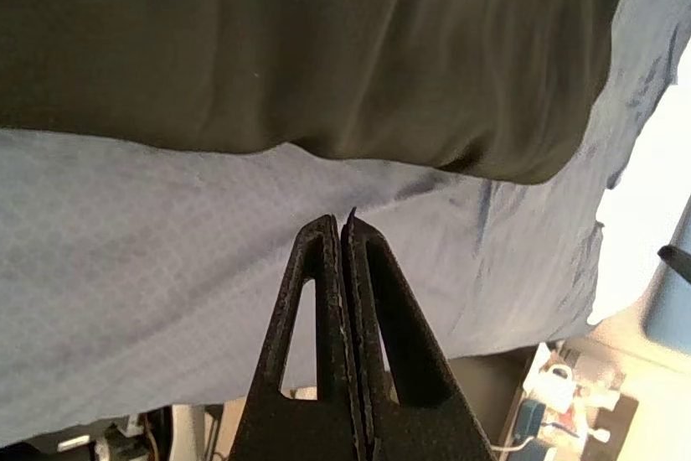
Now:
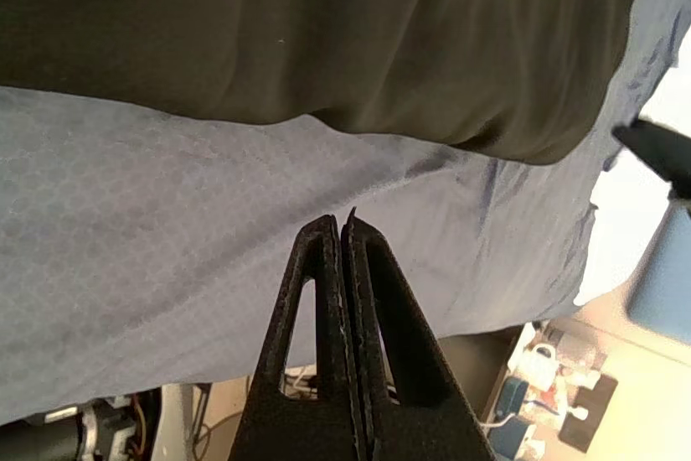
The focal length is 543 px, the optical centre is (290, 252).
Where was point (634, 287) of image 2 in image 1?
[649, 305]
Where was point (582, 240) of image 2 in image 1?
[590, 258]
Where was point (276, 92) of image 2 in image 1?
[255, 123]
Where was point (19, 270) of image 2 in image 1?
[21, 294]
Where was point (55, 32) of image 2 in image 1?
[44, 80]
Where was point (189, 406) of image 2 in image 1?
[201, 434]
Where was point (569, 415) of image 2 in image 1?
[590, 437]
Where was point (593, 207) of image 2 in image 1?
[599, 225]
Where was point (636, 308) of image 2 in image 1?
[653, 327]
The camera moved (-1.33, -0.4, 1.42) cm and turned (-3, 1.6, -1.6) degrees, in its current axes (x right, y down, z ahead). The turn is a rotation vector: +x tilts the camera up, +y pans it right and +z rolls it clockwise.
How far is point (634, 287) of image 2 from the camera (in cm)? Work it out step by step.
Match in image 1: (649, 305)
Lens distortion: small
Without the rotation = (649, 305) rotated by (3, -1.6, 1.6) degrees = (625, 285)
Parallax in x = 625 − 634 = -9 px, too small to triangulate
Depth by eye ≈ 143.3 cm
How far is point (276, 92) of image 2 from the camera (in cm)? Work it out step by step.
Match in image 1: (255, 123)
Lens distortion: small
Without the rotation = (255, 123) rotated by (3, -1.6, 1.6) degrees = (243, 91)
Parallax in x = 243 − 276 = -33 px
Pixels from centre = 243 − 290 = -47 px
Depth = (focal length × move right − pixels from centre × move ahead) ÷ parallax = (543 × (-1.33) − (-47) × 1.42) ÷ (-33) = (-722.19 − (-66.74)) ÷ (-33) = -655.45 ÷ (-33) = 19.9 cm
